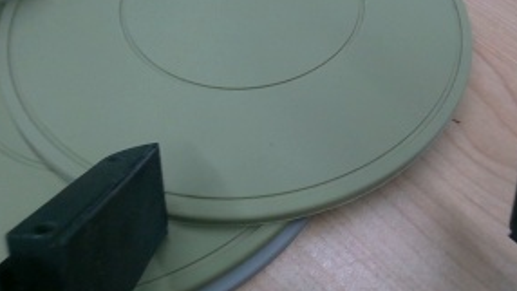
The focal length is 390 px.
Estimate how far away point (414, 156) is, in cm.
11.4
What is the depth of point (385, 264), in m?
0.109
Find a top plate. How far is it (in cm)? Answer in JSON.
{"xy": [250, 42], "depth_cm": 12.6}
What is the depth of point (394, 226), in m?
0.114
